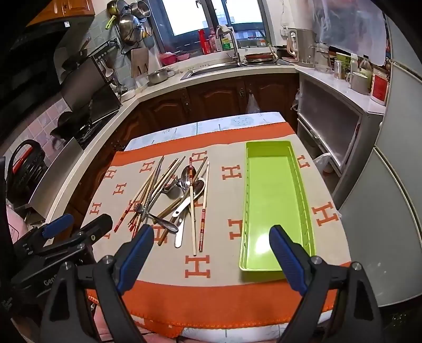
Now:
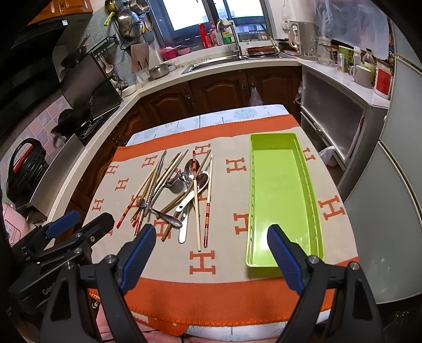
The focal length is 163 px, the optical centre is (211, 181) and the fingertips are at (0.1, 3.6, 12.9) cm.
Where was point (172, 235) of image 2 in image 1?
[168, 240]
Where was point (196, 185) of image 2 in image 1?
[192, 192]
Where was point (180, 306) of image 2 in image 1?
[175, 309]
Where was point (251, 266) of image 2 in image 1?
[245, 270]
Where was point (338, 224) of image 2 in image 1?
[332, 229]
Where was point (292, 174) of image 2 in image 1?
[286, 181]
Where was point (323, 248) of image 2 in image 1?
[315, 253]
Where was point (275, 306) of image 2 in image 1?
[268, 310]
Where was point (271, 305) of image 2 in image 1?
[264, 308]
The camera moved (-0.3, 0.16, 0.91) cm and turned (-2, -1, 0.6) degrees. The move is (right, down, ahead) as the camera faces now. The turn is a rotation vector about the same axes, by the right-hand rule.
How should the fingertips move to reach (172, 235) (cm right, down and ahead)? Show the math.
Match in image 1: (168, 240)
Lens distortion: small
Without the rotation = (168, 240) rotated by (2, 1, -0.6) degrees = (172, 234)
Shift in y = 234 − 235 = -1 px, too small to triangulate
Depth ≈ 31.0 cm
Right of the camera ≈ -8.0 cm
Down from the camera ≈ 10.9 cm
From the fingertips = (right, down, depth) − fingertips = (-8.0, 10.9, 31.0) − (0.1, 3.6, 12.9) = (-8.1, 7.3, 18.1) cm
Is that point where the fingertips would close? no
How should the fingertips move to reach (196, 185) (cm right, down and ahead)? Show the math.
Match in image 1: (192, 192)
Lens distortion: small
Without the rotation = (192, 192) rotated by (2, 1, -0.6) degrees = (195, 186)
Shift in x = 195 − 196 = -1 px, too small to triangulate
Depth ≈ 34.9 cm
Right of the camera = (x − centre x) × depth ÷ focal length = (196 − 211) × 34.9 ÷ 163 = -3.2 cm
Down from the camera = (y − centre y) × depth ÷ focal length = (185 − 181) × 34.9 ÷ 163 = 0.9 cm
From the fingertips = (right, down, depth) − fingertips = (-3.2, 0.9, 34.9) − (0.1, 3.6, 12.9) = (-3.3, -2.7, 22.0) cm
Is that point where the fingertips would close? no
